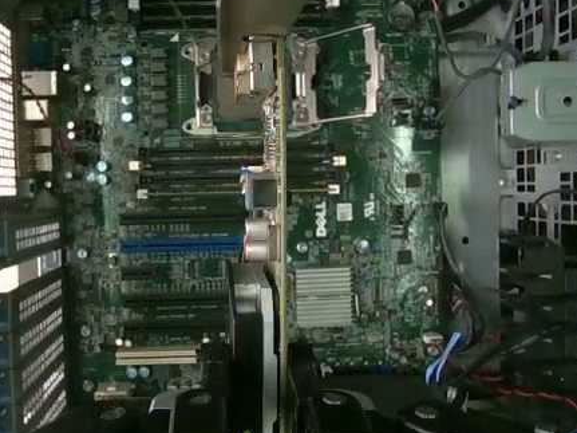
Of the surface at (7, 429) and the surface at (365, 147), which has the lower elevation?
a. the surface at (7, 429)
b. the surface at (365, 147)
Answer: b.
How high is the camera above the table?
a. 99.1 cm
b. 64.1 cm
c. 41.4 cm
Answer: c.
